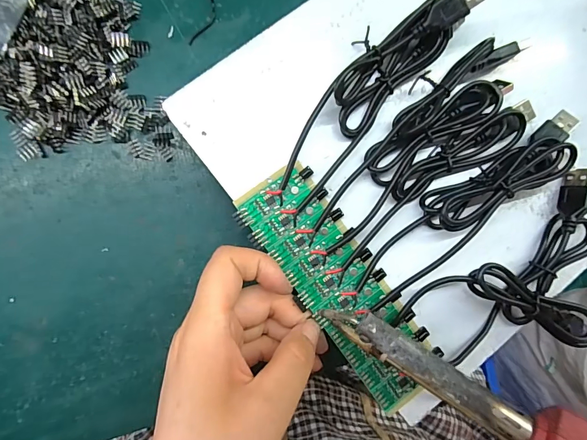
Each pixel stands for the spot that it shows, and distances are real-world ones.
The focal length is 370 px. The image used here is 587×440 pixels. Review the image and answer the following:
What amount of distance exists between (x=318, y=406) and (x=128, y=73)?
0.285m

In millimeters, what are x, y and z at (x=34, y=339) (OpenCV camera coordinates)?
(-146, 67, 217)

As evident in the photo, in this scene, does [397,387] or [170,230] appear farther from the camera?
[170,230]

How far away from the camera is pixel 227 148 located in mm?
201

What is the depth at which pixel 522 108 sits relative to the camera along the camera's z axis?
210 millimetres

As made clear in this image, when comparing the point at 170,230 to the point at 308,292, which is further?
the point at 170,230

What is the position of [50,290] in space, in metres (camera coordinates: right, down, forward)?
(-0.139, 0.040, 0.220)

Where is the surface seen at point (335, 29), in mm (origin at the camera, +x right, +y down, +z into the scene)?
(23, -106, 206)

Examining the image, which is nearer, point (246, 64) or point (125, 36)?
point (246, 64)

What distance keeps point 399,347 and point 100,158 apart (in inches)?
7.76

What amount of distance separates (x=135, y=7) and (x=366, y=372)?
253 millimetres

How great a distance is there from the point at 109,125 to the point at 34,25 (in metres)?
0.065

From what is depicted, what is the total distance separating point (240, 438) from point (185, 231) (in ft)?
0.392

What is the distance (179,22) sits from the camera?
23.3 cm

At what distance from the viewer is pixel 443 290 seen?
0.210 metres

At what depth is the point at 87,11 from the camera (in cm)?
21.8

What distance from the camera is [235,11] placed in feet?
0.775

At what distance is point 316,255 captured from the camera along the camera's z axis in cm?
20.2

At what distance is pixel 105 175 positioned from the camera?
0.226 metres

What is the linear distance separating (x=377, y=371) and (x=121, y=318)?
5.87 inches

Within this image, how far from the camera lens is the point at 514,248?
213mm
